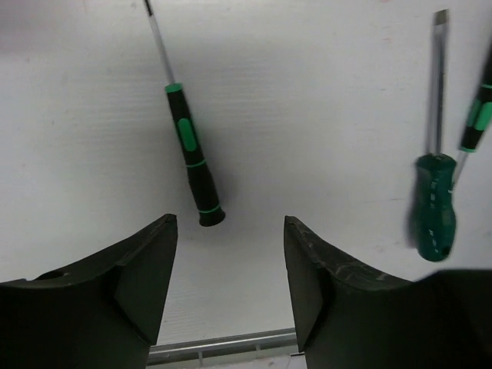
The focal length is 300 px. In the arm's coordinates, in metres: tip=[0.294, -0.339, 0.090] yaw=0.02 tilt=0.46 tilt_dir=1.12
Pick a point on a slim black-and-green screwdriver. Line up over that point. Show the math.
Slim black-and-green screwdriver: pixel (201, 180)
Spot straight below the gripper: (211, 166)
Offset right in the picture ≈ -0.009 m
Offset up in the picture ≈ -0.006 m
Picture right, in the arm's axes = (cos(yaw), sin(yaw)) = (cos(0.02), sin(0.02)) = (1.000, 0.020)
Picture up, in the arm's axes = (-sin(yaw), cos(yaw)) = (-0.020, 1.000)
Move = offset right × picture right + offset up × picture up = -0.009 × (1.000, 0.020) + (-0.006) × (-0.020, 1.000) = (-0.009, -0.006) m
Goal = tip + move = (0.294, -0.339) + (-0.009, -0.006) = (0.285, -0.345) m
Length of the move = √((-0.009)² + (-0.006)²) = 0.011 m
Lined up before the move (within 0.02 m)? 0.011 < 0.02, so yes
